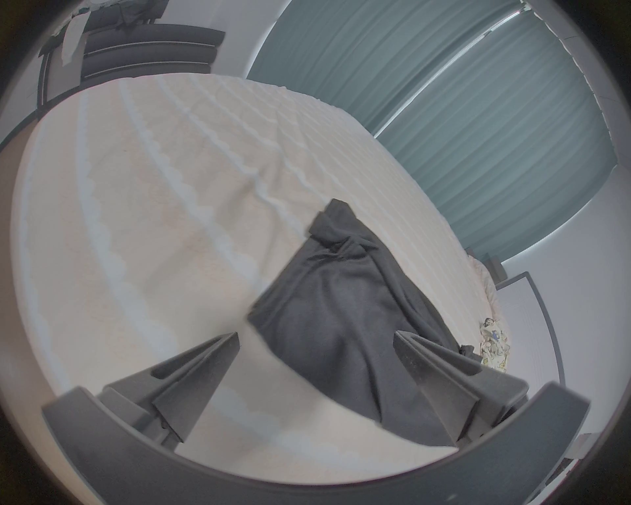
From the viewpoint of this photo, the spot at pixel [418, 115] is 39 inches away.
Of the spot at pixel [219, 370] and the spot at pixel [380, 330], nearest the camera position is the spot at pixel [219, 370].
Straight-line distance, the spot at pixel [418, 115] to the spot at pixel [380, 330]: 63 inches.
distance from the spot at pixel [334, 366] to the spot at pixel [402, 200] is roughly 21 inches
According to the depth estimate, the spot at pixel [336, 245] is 7 inches from the camera.
